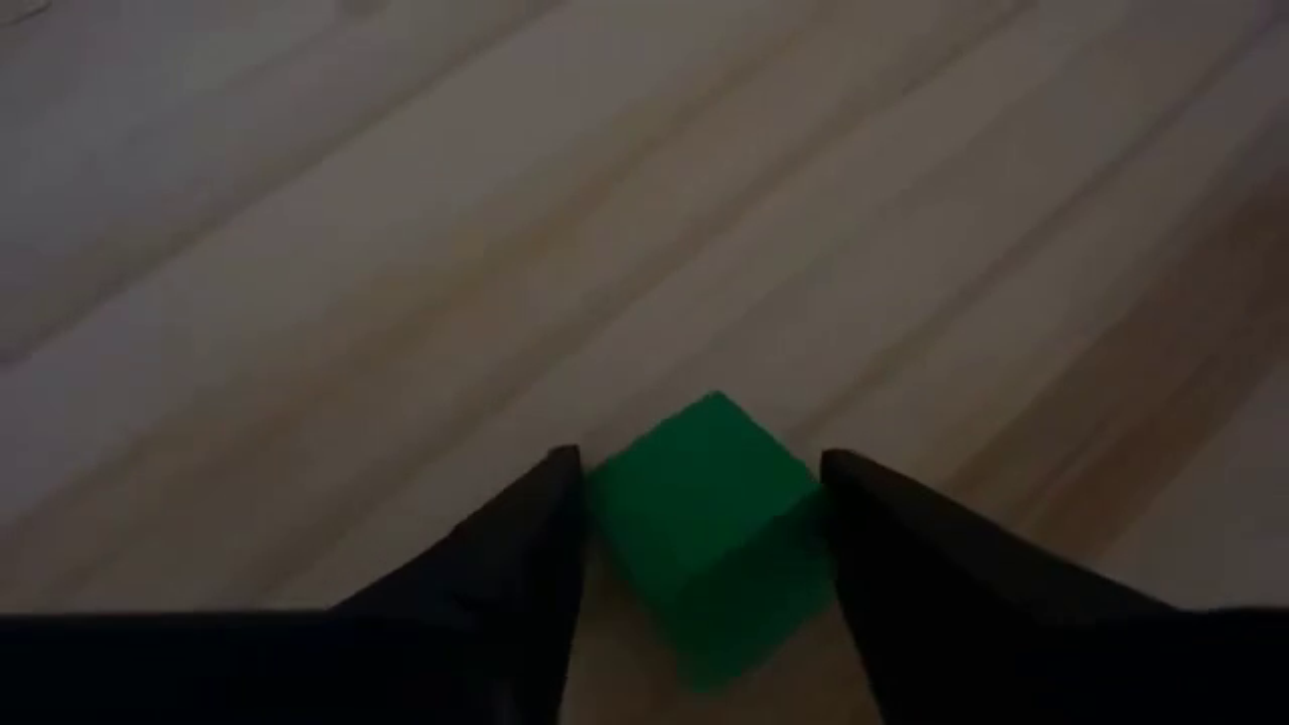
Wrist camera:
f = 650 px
### the small green block how wide
[A] 19 mm
[B] 29 mm
[B]

### What distance is the small green block from the camera at?
[A] 92 mm
[B] 160 mm
[C] 53 mm
[A]

